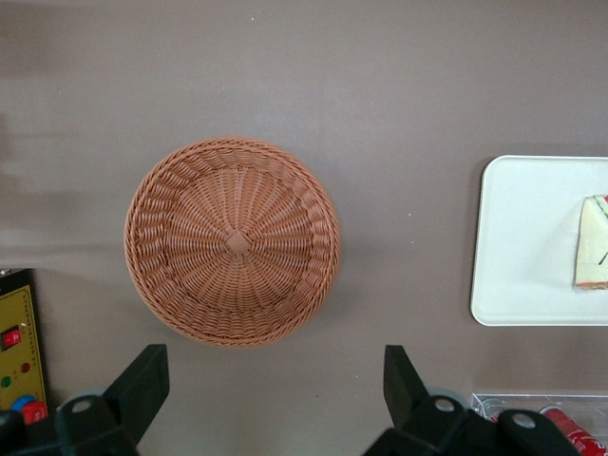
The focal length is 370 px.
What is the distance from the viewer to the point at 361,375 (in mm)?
598

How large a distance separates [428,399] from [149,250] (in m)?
0.488

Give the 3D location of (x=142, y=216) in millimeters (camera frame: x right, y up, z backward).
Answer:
(-223, 23, -498)

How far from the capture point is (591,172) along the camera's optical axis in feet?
1.811

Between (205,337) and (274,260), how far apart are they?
0.475 feet

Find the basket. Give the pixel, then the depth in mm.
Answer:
(233, 242), 542 mm

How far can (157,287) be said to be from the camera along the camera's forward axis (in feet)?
1.717

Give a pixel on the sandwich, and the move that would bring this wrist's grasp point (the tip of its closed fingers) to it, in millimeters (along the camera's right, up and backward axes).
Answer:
[591,242], offset (454, 37, -404)

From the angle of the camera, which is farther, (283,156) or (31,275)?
(31,275)

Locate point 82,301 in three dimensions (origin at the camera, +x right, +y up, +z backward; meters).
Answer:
(-0.346, -0.106, -0.565)

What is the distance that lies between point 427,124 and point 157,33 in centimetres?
40.3

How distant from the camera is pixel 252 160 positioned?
1.669 feet

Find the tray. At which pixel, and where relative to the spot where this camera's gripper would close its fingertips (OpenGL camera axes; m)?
(522,247), offset (0.347, 0.030, -0.404)

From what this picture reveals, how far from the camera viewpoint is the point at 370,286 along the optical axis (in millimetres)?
574

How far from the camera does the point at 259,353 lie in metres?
0.587

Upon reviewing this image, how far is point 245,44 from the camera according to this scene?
1.680ft

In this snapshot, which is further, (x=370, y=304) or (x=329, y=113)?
(x=370, y=304)

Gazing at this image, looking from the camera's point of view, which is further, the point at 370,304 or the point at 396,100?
the point at 370,304

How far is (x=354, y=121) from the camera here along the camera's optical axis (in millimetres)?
533

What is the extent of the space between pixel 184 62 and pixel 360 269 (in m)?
0.393
